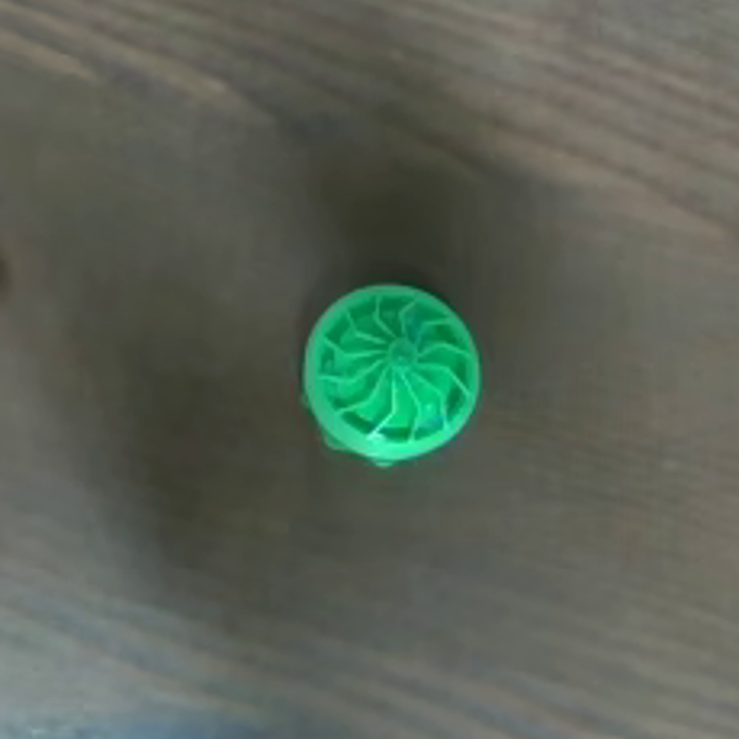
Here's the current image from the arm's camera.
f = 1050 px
Width across the green round toy at column 393, row 367, please.

0.050 m

camera to the green round toy at column 393, row 367 distance pls

0.300 m

